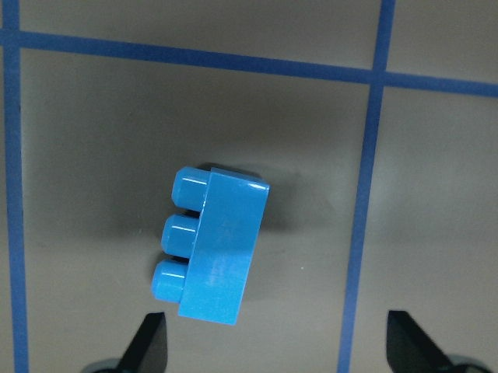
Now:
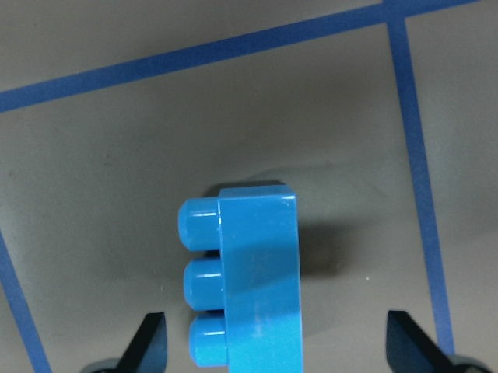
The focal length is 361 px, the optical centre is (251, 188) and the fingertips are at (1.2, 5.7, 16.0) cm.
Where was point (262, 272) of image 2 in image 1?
[228, 237]
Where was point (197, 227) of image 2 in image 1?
[188, 189]
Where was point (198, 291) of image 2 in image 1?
[173, 238]
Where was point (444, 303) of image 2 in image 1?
[354, 303]
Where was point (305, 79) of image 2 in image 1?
[300, 105]
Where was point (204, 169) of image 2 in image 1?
[203, 147]
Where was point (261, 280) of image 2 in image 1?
[224, 243]
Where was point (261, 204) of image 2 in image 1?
[242, 186]
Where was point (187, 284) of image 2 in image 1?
[166, 231]
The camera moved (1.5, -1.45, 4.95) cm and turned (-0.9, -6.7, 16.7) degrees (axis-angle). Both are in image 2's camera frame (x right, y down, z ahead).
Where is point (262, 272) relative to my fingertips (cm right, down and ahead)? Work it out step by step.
Match in image 1: (228, 237)
Lens distortion: small
Without the rotation = (228, 237) rotated by (0.9, 6.7, -16.7) degrees = (284, 230)
Shift in y = 230 - 272 = -42 px
Pixels from centre = 230 - 188 = 42 px
Depth = (focal length * move down - pixels from centre * move ahead) / shift = (361 * (-1.45) - 42 * 4.95) / (-42) = (-523.45 - 207.9) / (-42) = -731.35 / (-42) = 17.4 cm
Right of the camera = (x - centre x) * depth / focal length = (262 - 251) * 17.4 / 361 = 0.5 cm
Down from the camera = (y - centre y) * depth / focal length = (272 - 188) * 17.4 / 361 = 4.0 cm
From the fingertips = (right, down, depth) - fingertips = (0.5, 4.0, 17.4) - (1.2, 5.7, 16.0) = (-0.7, -1.7, 1.4) cm
Between the fingers? no
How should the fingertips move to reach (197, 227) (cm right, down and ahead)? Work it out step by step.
Match in image 1: (188, 189)
Lens distortion: small
Without the rotation = (188, 189) rotated by (0.9, 6.7, -16.7) degrees = (232, 195)
Shift in x = 232 - 197 = 35 px
Pixels from centre = 232 - 251 = -19 px
Depth = (focal length * move right - pixels from centre * move ahead) / shift = (361 * 1.5 - (-19) * 4.95) / 35 = (541.5 - (-94.05)) / 35 = 635.55 / 35 = 18.2 cm
Right of the camera = (x - centre x) * depth / focal length = (197 - 251) * 18.2 / 361 = -2.7 cm
Down from the camera = (y - centre y) * depth / focal length = (227 - 188) * 18.2 / 361 = 2.0 cm
From the fingertips = (right, down, depth) - fingertips = (-2.7, 2.0, 18.2) - (1.2, 5.7, 16.0) = (-3.9, -3.7, 2.2) cm
Between the fingers? no
